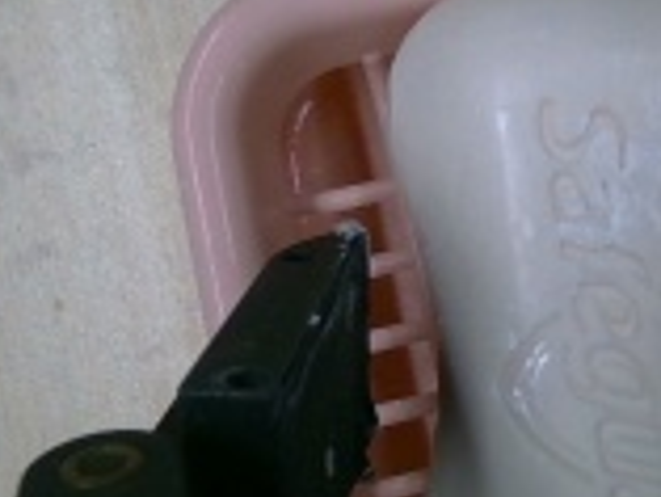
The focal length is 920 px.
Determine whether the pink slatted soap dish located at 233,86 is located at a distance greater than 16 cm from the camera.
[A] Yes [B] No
B
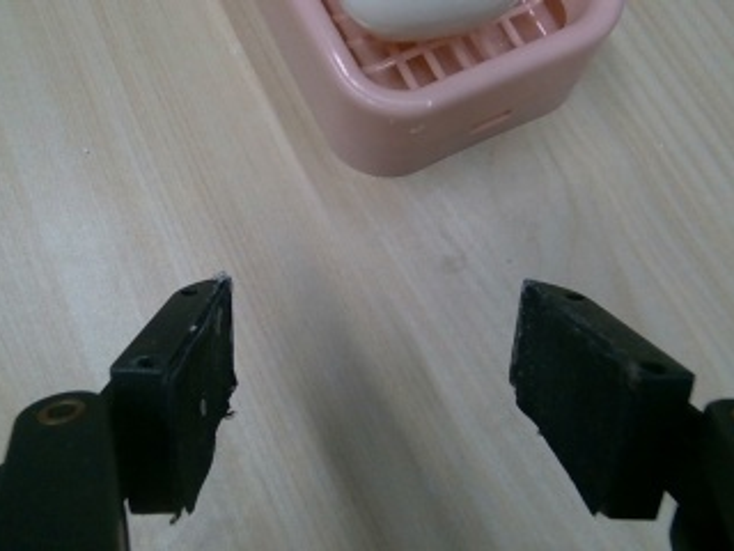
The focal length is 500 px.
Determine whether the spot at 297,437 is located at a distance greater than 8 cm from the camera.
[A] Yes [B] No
A
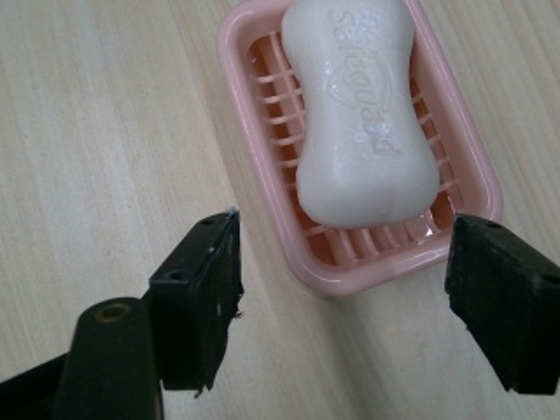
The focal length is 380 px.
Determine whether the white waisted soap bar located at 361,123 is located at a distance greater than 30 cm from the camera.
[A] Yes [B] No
B
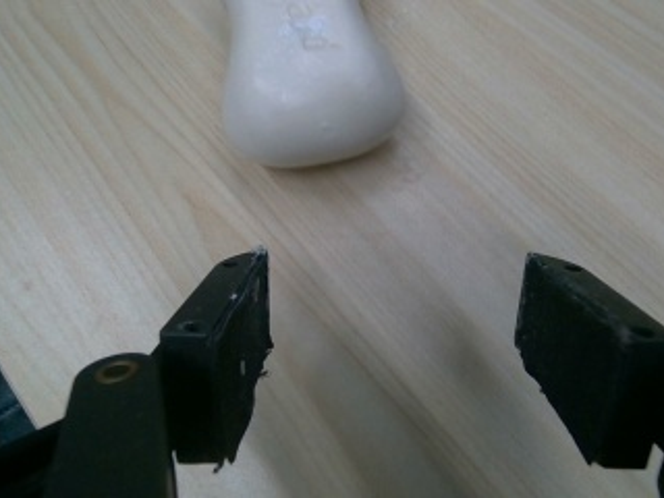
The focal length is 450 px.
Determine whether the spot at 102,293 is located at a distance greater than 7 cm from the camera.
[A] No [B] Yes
B
